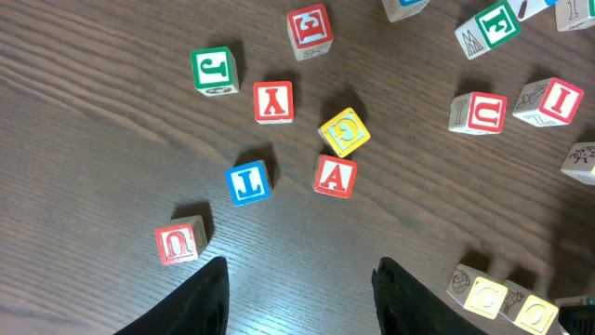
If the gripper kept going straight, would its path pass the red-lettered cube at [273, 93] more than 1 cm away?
Yes.

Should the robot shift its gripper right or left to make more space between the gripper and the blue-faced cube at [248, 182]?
right

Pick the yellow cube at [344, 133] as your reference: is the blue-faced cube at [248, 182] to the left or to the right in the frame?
left

